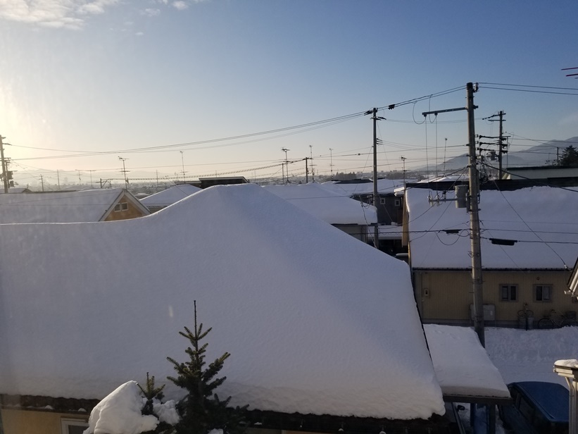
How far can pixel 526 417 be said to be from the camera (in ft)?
24.8

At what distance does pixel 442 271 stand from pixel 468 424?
6524 mm

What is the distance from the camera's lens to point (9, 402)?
202 inches

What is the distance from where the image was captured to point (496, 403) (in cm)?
572

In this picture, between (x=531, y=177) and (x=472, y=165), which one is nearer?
(x=472, y=165)

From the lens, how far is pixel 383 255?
25.6 feet

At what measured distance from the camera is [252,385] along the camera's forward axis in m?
4.68

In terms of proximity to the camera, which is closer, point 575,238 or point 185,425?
point 185,425

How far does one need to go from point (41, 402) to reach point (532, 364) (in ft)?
37.8

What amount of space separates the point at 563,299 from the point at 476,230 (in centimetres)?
687

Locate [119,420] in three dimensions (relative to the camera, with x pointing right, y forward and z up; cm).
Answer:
(-157, 369, -189)

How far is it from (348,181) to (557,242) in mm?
33085

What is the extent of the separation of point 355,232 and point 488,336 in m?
9.96

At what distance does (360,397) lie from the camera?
4496mm

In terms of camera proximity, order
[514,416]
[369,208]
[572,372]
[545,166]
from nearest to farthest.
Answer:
[572,372] < [514,416] < [369,208] < [545,166]

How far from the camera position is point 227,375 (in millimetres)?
4743

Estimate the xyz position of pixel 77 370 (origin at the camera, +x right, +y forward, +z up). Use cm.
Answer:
(-271, 509, -197)

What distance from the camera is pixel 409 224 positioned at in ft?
53.1

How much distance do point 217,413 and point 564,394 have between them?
745 cm

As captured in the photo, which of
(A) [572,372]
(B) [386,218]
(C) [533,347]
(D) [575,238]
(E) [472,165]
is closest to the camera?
(A) [572,372]

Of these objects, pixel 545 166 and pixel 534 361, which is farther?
pixel 545 166

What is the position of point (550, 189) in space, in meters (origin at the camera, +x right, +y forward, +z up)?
(10.77, 16.40, 1.15)

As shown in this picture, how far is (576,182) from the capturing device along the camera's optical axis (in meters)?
20.6
